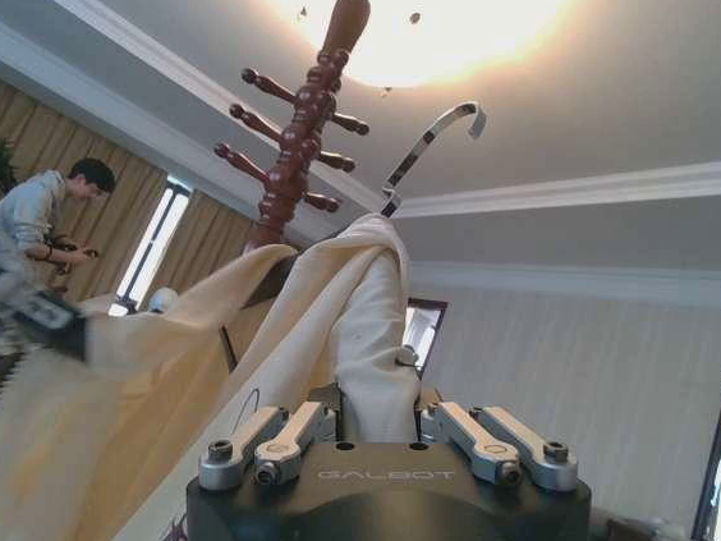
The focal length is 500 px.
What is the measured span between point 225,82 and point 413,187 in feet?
5.303

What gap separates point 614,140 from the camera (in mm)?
2587

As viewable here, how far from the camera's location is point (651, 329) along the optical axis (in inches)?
134.37

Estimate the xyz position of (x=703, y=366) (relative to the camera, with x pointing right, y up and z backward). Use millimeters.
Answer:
(2103, -589, -3083)

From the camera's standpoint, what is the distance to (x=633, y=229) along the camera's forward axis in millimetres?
3089

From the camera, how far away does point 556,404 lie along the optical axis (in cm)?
367.4

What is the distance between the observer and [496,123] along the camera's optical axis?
9.249 ft

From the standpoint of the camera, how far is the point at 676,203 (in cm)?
266.8

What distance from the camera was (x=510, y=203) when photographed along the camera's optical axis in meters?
3.447

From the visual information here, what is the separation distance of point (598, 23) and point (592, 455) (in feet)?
8.720

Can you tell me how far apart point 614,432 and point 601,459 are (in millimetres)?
196

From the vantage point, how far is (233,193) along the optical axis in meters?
4.590

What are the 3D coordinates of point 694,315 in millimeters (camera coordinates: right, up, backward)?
(2150, -289, -3245)

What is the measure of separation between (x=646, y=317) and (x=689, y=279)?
1.193ft

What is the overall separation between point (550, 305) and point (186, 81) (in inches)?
127.74

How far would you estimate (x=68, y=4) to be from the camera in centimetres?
302.5

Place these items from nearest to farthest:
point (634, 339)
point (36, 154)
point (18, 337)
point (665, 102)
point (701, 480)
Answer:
point (18, 337)
point (665, 102)
point (701, 480)
point (634, 339)
point (36, 154)

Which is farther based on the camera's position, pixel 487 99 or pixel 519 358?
pixel 519 358

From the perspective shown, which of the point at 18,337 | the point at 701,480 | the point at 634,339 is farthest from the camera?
the point at 634,339

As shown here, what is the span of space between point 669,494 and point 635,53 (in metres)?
2.455

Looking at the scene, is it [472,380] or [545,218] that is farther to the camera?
[472,380]

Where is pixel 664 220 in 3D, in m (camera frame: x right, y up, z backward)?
(1.715, 0.282, -2.862)

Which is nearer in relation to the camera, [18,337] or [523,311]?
[18,337]
